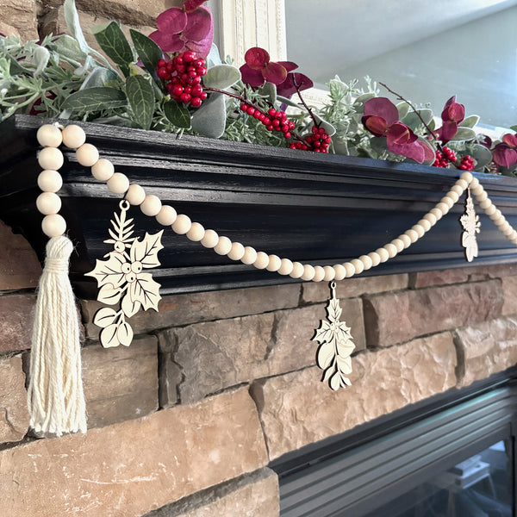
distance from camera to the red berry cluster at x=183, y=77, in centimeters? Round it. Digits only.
55
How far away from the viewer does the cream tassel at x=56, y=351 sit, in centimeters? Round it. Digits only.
51
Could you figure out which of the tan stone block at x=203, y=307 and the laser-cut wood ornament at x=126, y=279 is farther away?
tan stone block
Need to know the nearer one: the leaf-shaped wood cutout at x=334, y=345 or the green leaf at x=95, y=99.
green leaf
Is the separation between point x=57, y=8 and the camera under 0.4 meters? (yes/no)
No
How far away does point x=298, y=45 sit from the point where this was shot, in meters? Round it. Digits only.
0.88
